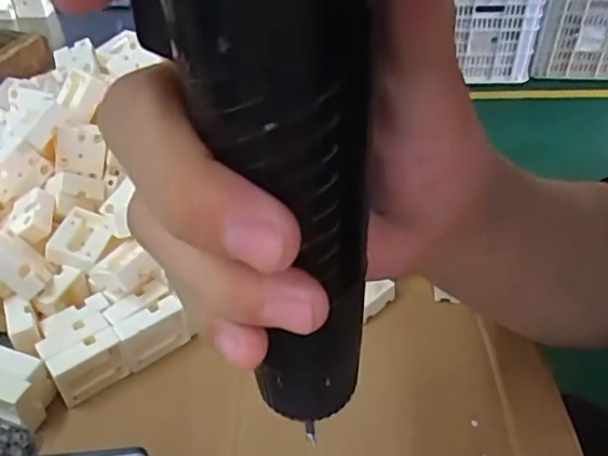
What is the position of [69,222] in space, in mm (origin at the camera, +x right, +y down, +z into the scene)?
(-133, -3, 344)

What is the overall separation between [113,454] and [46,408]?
0.406 ft

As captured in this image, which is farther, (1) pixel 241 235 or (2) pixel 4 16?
(2) pixel 4 16

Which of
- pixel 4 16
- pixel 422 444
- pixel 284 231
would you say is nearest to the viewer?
pixel 284 231

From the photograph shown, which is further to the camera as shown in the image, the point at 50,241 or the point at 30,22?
the point at 30,22

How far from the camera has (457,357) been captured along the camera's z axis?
303mm

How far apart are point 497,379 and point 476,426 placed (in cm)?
2.6

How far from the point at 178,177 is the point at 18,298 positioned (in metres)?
0.240

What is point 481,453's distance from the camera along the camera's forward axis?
0.922 feet

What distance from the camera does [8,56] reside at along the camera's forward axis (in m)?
0.538

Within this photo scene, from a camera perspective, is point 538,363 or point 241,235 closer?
point 241,235

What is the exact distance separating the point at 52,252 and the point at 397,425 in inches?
7.99

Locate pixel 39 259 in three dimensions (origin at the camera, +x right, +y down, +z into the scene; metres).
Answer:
(-0.144, 0.017, 0.329)

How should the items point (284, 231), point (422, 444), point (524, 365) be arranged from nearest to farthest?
point (284, 231), point (422, 444), point (524, 365)

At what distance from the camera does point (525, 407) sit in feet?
0.977

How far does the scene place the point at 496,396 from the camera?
0.298 meters

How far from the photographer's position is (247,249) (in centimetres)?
11.5

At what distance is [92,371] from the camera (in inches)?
11.88

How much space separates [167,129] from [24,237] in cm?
25.1

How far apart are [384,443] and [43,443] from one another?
16.4 centimetres

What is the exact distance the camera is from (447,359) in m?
0.302

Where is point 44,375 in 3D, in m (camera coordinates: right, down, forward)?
(-0.126, 0.072, 0.295)

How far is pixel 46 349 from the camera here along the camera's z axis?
30.0cm
